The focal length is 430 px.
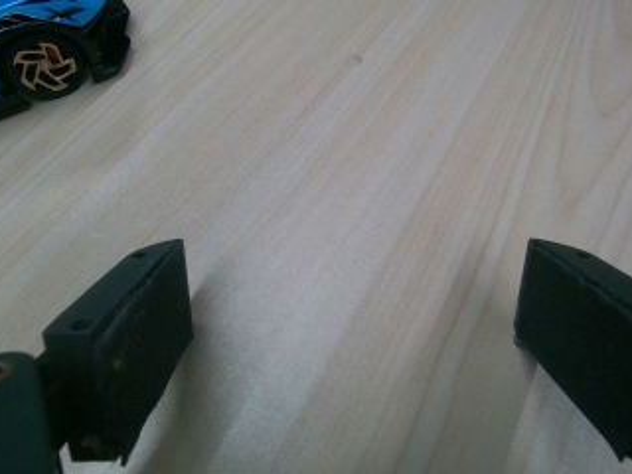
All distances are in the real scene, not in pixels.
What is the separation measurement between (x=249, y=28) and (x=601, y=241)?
5.19 inches

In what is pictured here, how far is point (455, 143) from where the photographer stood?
12.9cm

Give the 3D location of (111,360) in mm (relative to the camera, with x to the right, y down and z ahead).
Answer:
(-30, 18, 61)

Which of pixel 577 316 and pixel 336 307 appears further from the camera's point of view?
pixel 336 307

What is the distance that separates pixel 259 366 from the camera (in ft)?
0.314

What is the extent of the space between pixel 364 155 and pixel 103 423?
0.094 m

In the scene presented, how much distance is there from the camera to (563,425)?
9.1cm

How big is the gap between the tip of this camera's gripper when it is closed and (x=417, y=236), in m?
0.019

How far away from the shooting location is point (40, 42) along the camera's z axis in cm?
12.1

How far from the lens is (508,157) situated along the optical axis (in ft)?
0.416

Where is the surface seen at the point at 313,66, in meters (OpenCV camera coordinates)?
(-0.001, -0.058, 0.144)

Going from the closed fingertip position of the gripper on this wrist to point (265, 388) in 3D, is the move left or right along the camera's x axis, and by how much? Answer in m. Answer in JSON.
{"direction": "left", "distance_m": 0.020}

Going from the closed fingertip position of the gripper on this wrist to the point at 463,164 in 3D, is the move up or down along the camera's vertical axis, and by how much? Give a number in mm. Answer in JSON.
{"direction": "up", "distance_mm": 27}

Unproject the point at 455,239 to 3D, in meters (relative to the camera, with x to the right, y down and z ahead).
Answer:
(0.036, 0.001, 0.113)

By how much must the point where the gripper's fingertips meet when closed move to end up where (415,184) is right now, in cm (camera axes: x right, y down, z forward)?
(2.0, -2.1, 0.9)

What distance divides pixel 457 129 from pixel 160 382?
10.8 centimetres

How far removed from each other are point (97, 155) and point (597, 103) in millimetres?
157

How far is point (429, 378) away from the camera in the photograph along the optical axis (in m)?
0.095

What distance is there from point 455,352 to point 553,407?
0.075 ft

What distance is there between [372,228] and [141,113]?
0.081m

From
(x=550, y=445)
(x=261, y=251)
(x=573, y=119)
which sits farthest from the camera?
(x=573, y=119)

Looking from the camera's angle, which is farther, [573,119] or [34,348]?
[573,119]

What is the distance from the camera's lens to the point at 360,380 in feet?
0.311

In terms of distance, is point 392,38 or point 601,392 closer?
point 601,392

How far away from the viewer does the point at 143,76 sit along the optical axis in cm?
14.1

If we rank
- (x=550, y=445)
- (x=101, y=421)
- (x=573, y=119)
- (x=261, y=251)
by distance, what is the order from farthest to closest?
(x=573, y=119) → (x=261, y=251) → (x=550, y=445) → (x=101, y=421)

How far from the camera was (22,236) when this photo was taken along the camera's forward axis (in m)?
0.110
